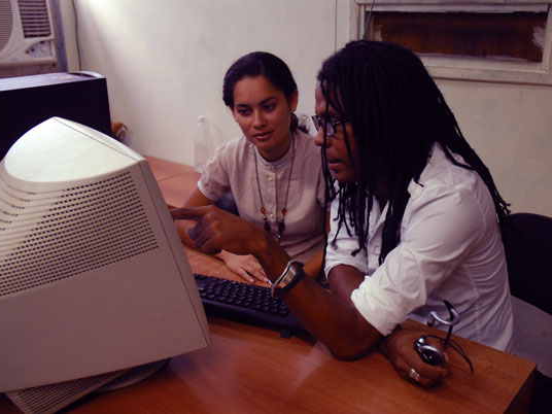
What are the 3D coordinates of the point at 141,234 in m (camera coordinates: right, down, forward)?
(-0.19, 0.04, 0.70)

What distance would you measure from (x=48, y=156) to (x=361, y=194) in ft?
2.25

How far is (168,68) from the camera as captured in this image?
2.44 m

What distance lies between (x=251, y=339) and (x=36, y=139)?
1.65 feet

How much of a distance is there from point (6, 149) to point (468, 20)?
137 cm

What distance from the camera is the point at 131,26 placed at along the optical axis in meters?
2.54

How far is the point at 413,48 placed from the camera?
5.61 feet

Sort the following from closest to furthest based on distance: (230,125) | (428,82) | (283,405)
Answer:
(283,405) < (428,82) < (230,125)

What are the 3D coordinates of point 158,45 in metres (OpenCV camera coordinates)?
(-0.57, -0.78, 2.45)

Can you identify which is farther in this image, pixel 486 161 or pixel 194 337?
pixel 486 161

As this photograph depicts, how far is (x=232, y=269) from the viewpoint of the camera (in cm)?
125

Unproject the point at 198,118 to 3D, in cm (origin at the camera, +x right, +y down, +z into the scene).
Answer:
(-37, -41, 238)

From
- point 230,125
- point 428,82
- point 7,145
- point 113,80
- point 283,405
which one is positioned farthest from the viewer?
point 113,80

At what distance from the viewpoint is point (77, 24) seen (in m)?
2.78

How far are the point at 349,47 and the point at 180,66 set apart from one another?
4.95 ft

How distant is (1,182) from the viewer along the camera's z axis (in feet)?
2.38

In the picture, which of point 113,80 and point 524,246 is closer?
point 524,246

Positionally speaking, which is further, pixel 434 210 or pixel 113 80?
pixel 113 80

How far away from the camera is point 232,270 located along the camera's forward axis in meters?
1.26

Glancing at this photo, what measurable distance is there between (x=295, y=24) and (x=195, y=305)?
147 centimetres

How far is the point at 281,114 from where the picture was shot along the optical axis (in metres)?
1.47

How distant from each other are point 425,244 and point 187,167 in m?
1.75

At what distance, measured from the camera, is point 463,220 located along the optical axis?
0.89m
